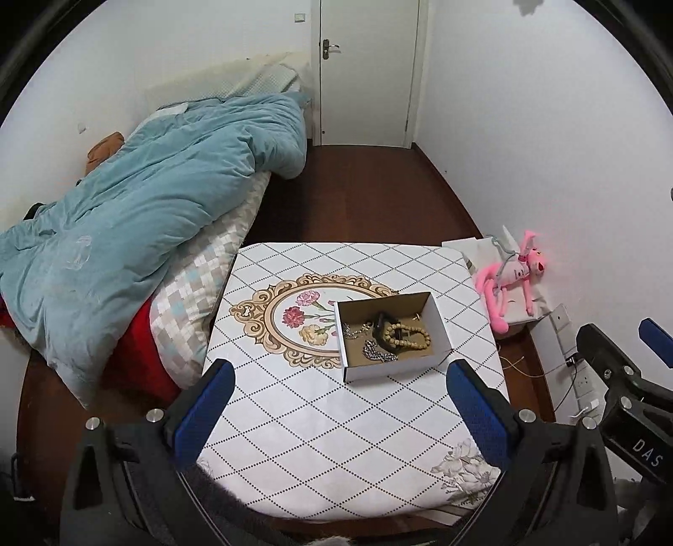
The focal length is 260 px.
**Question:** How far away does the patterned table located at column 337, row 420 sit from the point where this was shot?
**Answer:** ~36.8 cm

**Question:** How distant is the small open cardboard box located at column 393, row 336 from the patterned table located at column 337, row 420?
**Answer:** ~18.3 cm

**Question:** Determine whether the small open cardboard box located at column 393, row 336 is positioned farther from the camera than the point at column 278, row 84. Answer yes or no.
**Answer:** no

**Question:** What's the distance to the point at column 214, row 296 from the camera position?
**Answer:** ~53.0 cm

